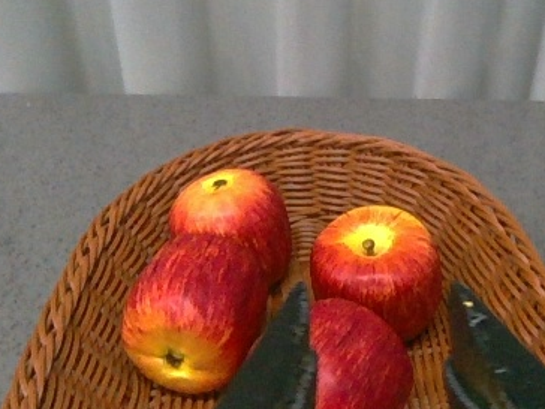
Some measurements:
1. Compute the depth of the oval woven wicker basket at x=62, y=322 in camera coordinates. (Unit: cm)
About 27.8 cm.
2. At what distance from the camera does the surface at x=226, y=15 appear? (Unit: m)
About 0.610 m.
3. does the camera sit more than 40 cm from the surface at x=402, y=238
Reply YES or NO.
NO.
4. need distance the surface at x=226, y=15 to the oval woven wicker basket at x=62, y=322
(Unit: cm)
About 41.7 cm.
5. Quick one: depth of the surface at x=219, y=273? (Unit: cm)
About 28.4 cm.
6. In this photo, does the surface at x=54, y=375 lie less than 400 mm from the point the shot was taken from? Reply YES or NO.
YES.
